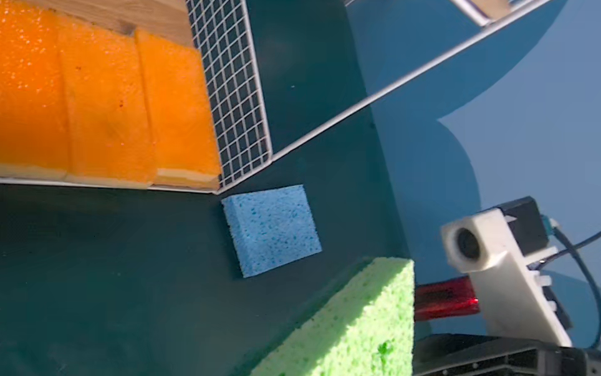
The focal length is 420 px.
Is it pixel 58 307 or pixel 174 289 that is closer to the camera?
pixel 58 307

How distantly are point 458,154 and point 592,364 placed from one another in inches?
20.29

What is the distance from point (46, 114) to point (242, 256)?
0.210m

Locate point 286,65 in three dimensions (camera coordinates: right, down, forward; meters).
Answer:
(-0.024, -0.144, 0.587)

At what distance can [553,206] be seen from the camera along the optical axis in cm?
66.3

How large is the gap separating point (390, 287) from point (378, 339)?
0.064 ft

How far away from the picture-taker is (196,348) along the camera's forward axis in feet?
1.097

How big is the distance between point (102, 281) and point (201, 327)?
3.82 inches

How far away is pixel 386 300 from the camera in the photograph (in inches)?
6.27

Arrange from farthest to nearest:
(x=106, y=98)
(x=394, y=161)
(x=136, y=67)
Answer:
(x=394, y=161)
(x=136, y=67)
(x=106, y=98)

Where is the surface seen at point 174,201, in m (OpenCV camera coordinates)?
(-0.114, 0.013, 0.366)

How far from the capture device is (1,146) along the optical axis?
23.2 cm

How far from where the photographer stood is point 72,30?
11.78 inches

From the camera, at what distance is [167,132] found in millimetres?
339

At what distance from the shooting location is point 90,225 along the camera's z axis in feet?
0.967

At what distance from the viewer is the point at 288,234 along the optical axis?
455 millimetres

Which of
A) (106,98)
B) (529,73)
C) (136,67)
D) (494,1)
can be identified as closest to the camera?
(494,1)

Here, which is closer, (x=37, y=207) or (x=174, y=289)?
(x=37, y=207)

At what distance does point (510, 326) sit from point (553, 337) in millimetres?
21

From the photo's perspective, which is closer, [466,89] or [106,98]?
[106,98]

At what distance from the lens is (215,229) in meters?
0.395

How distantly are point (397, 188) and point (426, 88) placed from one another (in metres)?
0.152

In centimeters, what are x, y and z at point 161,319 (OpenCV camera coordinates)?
(-11.3, 10.0, 31.7)
